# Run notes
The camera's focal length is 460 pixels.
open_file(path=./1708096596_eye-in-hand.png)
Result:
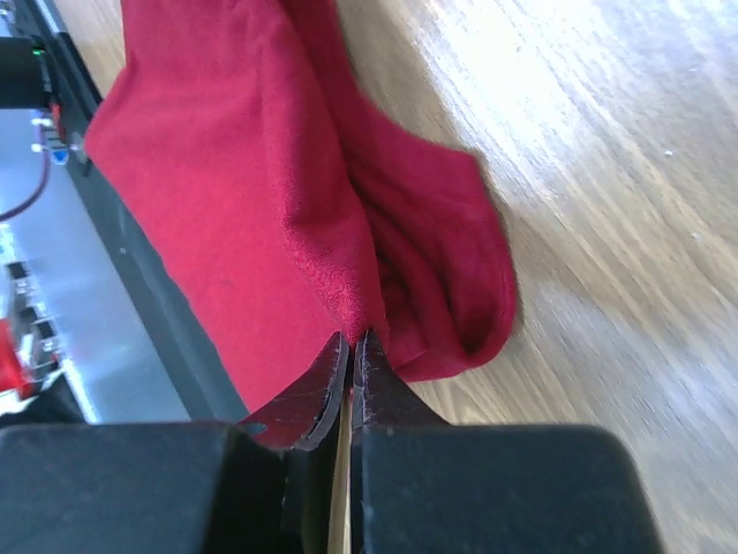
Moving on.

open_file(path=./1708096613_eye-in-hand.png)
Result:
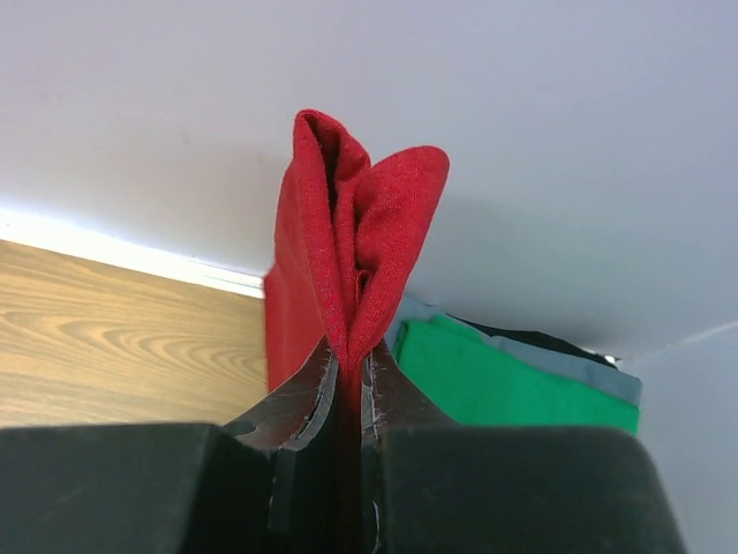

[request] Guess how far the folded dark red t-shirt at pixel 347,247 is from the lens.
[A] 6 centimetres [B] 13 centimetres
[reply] B
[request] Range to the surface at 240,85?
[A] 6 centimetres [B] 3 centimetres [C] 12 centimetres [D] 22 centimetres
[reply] D
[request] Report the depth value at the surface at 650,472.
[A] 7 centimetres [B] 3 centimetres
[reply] B
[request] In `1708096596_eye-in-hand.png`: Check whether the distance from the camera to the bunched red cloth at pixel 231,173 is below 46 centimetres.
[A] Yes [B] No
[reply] A
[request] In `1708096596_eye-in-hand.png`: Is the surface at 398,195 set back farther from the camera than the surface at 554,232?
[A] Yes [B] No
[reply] A
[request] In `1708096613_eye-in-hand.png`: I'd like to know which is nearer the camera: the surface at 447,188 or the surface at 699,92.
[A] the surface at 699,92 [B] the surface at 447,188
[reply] A
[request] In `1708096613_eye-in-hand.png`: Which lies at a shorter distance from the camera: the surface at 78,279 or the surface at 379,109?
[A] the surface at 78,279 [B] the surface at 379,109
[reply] B
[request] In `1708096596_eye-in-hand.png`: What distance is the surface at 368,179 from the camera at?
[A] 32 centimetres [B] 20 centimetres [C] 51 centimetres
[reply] B
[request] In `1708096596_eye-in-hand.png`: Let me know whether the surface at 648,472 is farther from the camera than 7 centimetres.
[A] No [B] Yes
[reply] B
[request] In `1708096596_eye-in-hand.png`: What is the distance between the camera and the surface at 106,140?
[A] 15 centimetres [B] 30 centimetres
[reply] B
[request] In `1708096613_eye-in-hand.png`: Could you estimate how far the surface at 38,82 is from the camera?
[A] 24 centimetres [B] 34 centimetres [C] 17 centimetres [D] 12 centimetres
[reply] A
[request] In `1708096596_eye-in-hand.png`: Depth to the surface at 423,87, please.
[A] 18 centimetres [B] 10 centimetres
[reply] A
